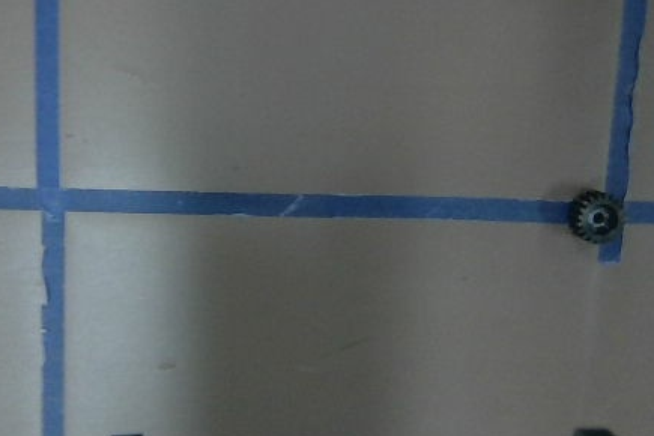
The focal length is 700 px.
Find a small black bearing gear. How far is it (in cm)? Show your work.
Position in the image: (594, 220)
Edges: (569, 217), (624, 217)
Span in pixels = 624 - 569 = 55 px
Physical span ≈ 2.2 cm
Depth = focal length * physical span / span in pixels = 700 * 2.2 / 55 = 28.0 cm
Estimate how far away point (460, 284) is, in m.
0.306
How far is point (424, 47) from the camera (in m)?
0.293
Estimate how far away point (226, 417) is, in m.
0.314
